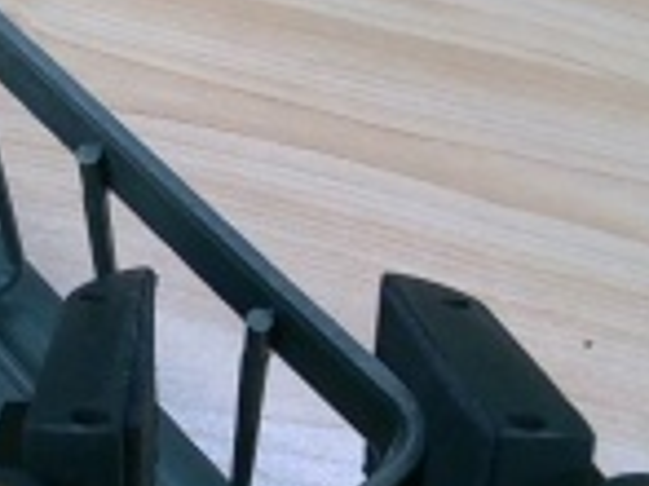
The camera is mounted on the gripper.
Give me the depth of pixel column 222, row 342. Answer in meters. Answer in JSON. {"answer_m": 0.202}
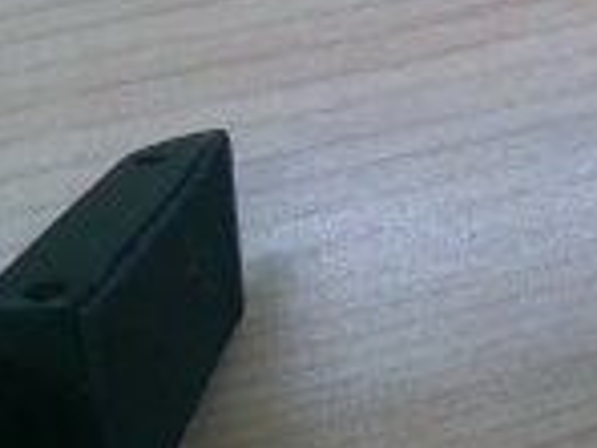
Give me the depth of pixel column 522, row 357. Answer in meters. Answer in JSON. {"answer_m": 0.103}
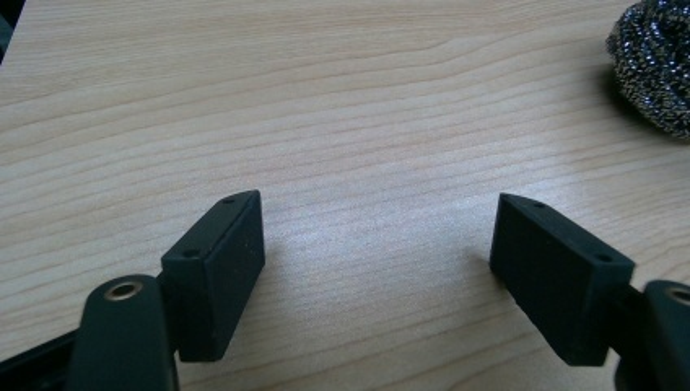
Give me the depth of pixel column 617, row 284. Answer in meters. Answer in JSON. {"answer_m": 0.063}
